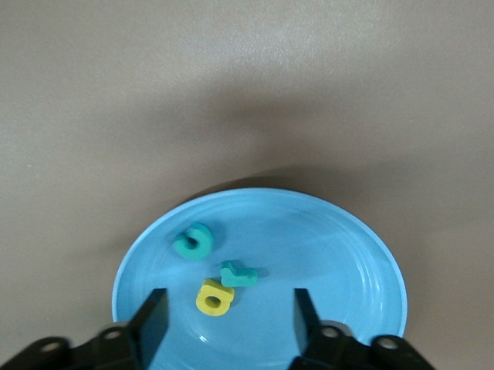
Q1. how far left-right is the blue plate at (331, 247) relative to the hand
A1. About 65 mm right, I think.

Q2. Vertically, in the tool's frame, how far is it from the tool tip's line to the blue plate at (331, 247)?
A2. 20 mm up.

